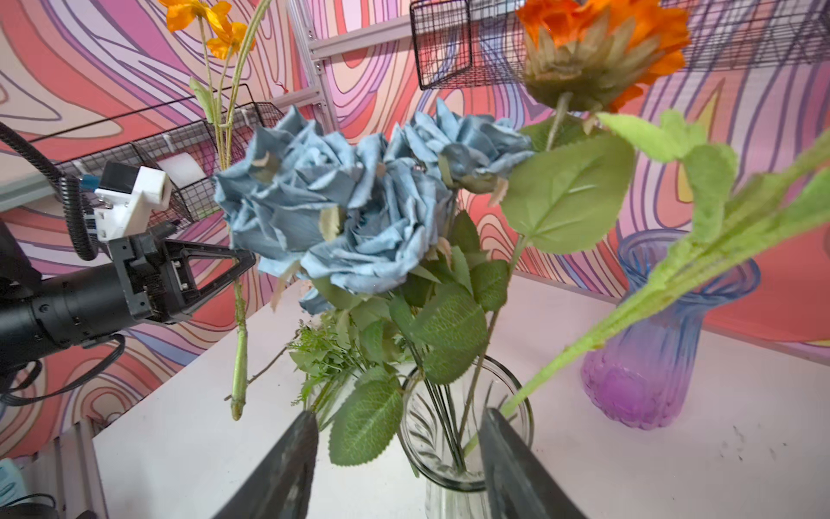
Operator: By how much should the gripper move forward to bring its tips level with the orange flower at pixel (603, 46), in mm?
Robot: 132 mm
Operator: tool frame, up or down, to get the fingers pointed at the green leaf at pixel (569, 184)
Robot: up
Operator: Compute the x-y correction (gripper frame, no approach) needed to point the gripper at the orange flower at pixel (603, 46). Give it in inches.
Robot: right by 4.6 in; up by 4.5 in
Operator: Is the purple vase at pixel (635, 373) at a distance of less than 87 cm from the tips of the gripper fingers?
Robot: yep
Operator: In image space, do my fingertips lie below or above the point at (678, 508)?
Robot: above
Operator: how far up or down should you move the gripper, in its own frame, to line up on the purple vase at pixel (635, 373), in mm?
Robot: down by 170 mm
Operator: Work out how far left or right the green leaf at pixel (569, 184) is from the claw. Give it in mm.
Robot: right by 106 mm
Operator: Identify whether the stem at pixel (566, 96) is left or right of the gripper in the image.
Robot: right
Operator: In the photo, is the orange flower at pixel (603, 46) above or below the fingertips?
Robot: above
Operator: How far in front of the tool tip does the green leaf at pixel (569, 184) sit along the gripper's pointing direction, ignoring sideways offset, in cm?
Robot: 11.2 cm
